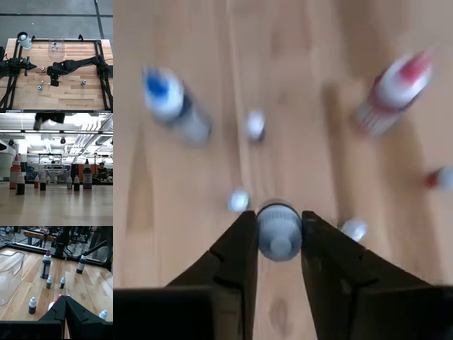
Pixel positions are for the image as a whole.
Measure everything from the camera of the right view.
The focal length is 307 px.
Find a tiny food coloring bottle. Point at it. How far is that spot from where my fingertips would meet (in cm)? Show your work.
Where the fingertips would meet: at (278, 223), depth: about 10.9 cm
Tiny food coloring bottle: at (276, 229), depth: about 9.9 cm
Forward = object depth - fingertip depth = 9.9 - 10.9 = -1.0 cm
Right of the fingertips: about -0.1 cm
Down from the fingertips: about 0.1 cm
Straight-line distance = sqrt(forward^2 + right^2 + down^2) = sqrt((-1.0)^2 + (-0.1)^2 + 0.1^2) = 1.0 cm
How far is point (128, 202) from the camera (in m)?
0.315
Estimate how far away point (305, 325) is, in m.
0.278
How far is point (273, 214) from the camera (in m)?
0.105
